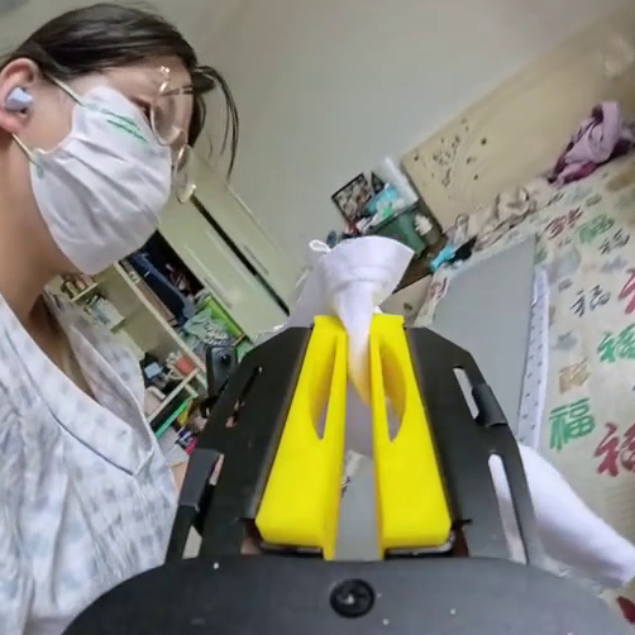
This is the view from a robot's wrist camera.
Of the point at column 443, row 190 and the point at column 167, row 320, is the latter farther from the camera?
Yes.

How far back from the point at column 493, row 333 is the point at column 244, row 244 along the optical axis?
Approximately 2.31 m.

i need the depth for the point at column 514, row 122
Approximately 1.85 m.

Can you tell how far the point at column 506, row 139 is from the camera?
Approximately 1.93 m.

How far off is the point at column 224, row 58 from whoever took this picture?
Approximately 2.71 m.

